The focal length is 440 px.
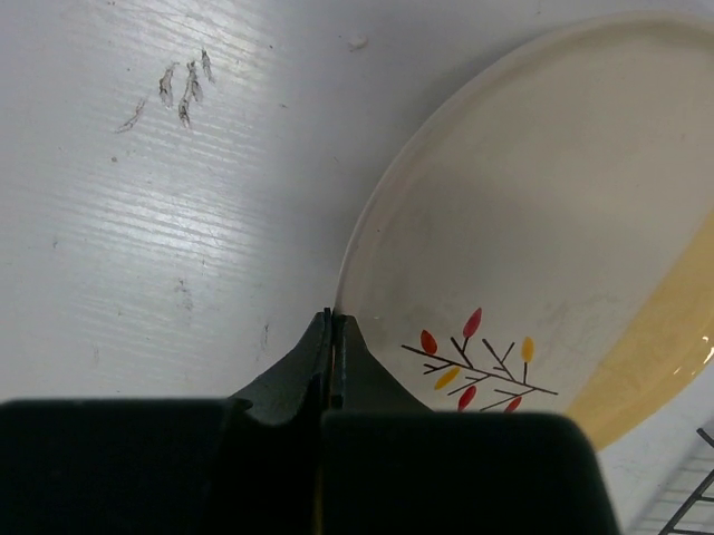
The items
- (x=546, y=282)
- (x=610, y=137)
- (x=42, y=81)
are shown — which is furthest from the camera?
(x=546, y=282)

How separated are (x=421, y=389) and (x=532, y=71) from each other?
140 mm

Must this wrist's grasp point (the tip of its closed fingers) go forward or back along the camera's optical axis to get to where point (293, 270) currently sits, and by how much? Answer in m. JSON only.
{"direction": "forward", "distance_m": 0.039}

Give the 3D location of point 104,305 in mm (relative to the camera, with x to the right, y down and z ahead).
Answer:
(-108, 15, 186)

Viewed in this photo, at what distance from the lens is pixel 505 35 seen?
6.19 inches

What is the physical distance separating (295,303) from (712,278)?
0.644ft

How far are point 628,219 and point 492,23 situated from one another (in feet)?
0.327

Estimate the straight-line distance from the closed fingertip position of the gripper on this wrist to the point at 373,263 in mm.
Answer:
36

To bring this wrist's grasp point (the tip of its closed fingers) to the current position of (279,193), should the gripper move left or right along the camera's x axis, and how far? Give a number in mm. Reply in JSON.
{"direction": "left", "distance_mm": 24}

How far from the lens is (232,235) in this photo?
0.178m

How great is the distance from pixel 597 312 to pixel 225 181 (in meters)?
0.177

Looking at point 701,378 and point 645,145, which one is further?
point 701,378

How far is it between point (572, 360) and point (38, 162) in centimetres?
24.7

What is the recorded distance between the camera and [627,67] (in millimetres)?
159

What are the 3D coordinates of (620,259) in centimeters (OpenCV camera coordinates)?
(11.9, -0.5, 19.4)

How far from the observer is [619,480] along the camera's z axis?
0.910 feet

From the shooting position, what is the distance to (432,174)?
0.550ft

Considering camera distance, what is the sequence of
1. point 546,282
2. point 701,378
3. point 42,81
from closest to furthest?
point 42,81
point 546,282
point 701,378

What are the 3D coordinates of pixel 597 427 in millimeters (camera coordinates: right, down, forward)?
(134, 87, 240)

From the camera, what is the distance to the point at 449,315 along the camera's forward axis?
0.192 meters

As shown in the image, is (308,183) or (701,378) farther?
(701,378)

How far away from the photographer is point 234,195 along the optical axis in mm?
171

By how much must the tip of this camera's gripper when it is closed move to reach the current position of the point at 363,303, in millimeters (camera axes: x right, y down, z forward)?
(9, -4, 30)

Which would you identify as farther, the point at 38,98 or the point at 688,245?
the point at 688,245

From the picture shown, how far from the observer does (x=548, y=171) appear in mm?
172

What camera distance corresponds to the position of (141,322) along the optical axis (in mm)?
191

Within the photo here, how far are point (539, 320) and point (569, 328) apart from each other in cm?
1.8
